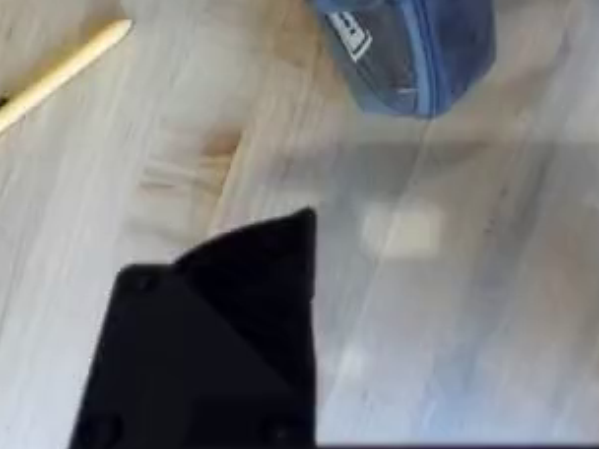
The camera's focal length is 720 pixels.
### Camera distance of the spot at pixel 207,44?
The camera is 39cm from the spot at pixel 207,44.

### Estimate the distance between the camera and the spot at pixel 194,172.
Roughly 39cm from the viewpoint.

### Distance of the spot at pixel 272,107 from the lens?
About 39cm from the camera.

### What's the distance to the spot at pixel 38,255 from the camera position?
Estimated at 41cm.

